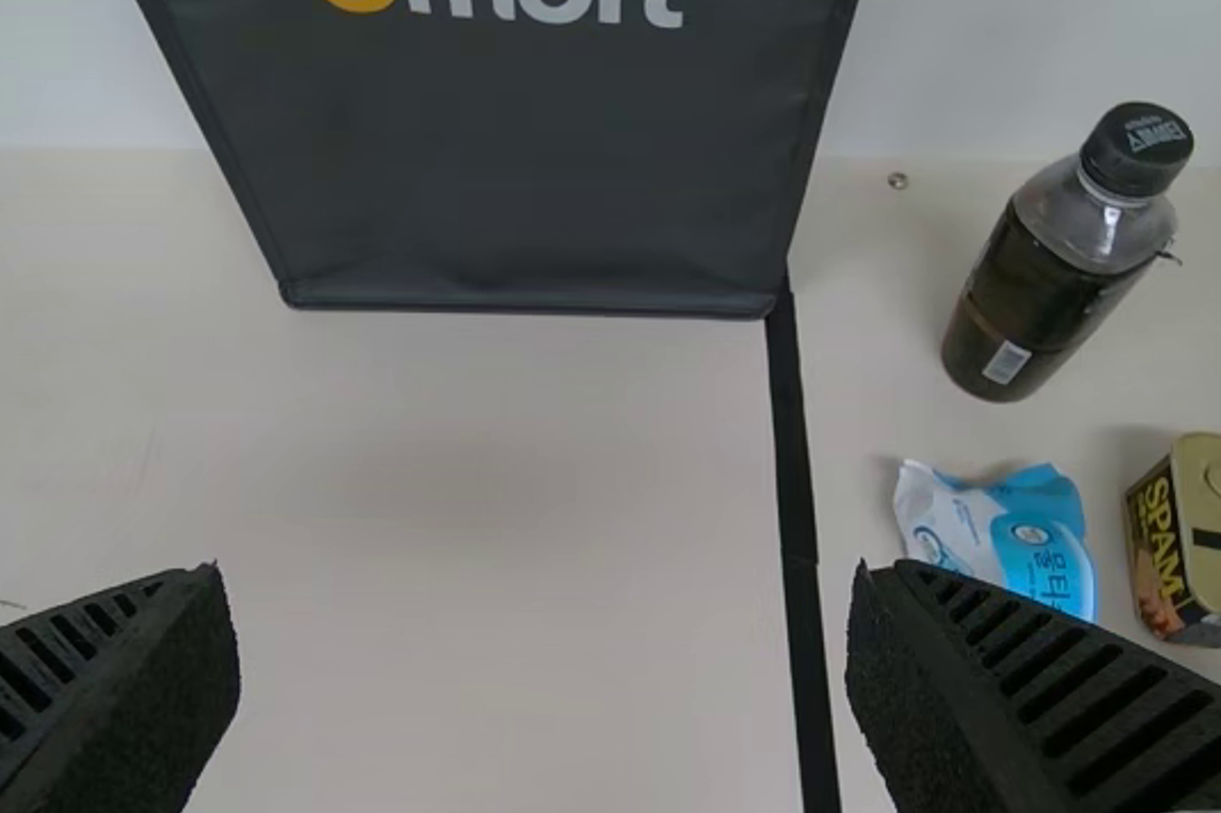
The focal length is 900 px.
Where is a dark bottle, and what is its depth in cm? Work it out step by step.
Position in the image: (1050, 270)
Edge pixels: (947, 372), (1186, 126)
Size in the image = √((1186 − 947)² + (372 − 126)²) = 343 px
Physical size ≈ 16.9 cm
Distance from the camera = focal length × physical size / size in the image = 900 × 16.9 / 343 = 44.3 cm
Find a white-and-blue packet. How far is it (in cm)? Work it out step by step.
Position in the image: (998, 533)
Edge pixels: (896, 483), (1090, 550)
Size in the image = √((1090 − 896)² + (550 − 483)²) = 205 px
Physical size ≈ 9.7 cm
Distance from the camera = focal length × physical size / size in the image = 900 × 9.7 / 205 = 42.6 cm
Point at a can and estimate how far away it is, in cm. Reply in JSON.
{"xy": [1217, 540], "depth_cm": 44.3}
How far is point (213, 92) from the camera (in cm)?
40.1
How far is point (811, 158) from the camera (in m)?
0.438
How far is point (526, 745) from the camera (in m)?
0.434
